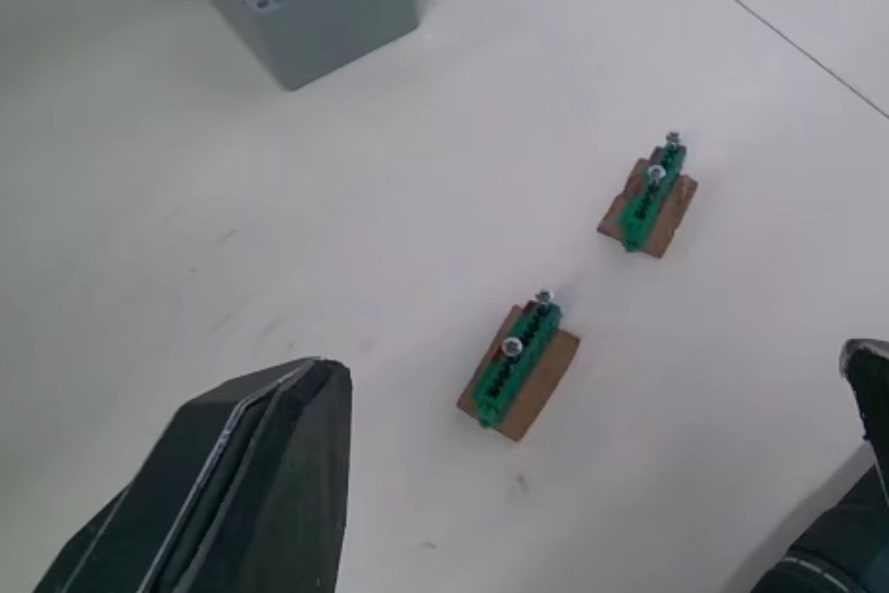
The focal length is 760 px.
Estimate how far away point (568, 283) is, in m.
0.274
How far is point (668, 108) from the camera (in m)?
0.313
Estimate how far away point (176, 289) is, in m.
0.271
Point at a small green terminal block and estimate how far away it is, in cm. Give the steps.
Location: (528, 335)
Opposite edges: (479, 418), (552, 297)
Size in the image = sqrt((552 - 479)**2 + (418 - 297)**2) = 141 px
Physical size ~ 4.6 cm
Depth = focal length * physical size / size in the image = 760 * 4.6 / 141 = 24.8 cm
